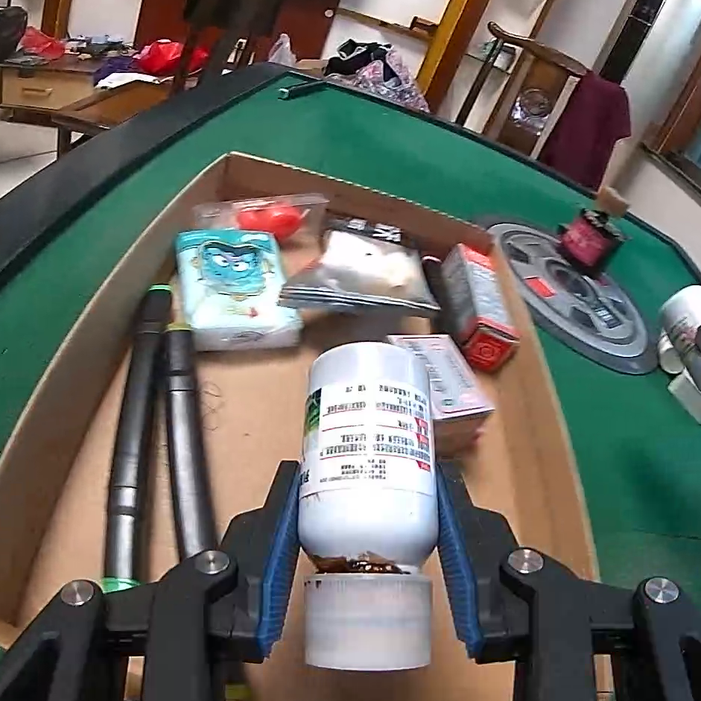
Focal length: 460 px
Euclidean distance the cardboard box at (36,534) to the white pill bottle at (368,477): 12.0 cm
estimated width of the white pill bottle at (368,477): 3.1 cm
